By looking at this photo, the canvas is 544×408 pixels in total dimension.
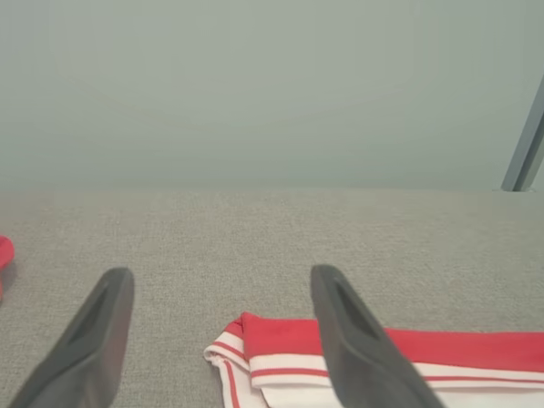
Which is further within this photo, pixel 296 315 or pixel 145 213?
pixel 145 213

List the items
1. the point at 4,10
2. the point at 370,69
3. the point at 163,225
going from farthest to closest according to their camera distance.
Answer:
1. the point at 370,69
2. the point at 4,10
3. the point at 163,225

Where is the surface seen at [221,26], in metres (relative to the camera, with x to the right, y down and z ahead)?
(-0.077, -0.267, 0.704)

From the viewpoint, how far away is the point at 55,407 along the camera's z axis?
0.06 metres

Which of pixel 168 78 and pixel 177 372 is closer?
pixel 177 372

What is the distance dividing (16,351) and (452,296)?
11.28 inches

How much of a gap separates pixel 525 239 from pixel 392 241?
0.12 metres

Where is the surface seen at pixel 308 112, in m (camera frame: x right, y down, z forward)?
(0.060, -0.152, 0.784)

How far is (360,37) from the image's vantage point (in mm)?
742

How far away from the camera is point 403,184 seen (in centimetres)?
87.2

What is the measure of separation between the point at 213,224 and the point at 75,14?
0.47 metres

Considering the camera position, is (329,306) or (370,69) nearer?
(329,306)

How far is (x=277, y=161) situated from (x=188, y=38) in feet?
0.83

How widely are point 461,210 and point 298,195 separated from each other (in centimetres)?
16.3

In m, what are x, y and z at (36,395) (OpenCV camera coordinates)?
(-0.037, 0.030, 0.065)

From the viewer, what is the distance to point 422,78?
30.90 inches

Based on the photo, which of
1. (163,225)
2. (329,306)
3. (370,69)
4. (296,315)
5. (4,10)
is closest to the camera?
(329,306)

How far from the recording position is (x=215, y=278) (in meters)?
0.32

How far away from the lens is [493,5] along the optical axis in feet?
2.46

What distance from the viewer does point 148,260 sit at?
1.083 ft

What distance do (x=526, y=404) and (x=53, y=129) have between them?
0.75 m

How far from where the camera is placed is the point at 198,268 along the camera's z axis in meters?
0.33

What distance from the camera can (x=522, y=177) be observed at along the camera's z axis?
2.965 ft
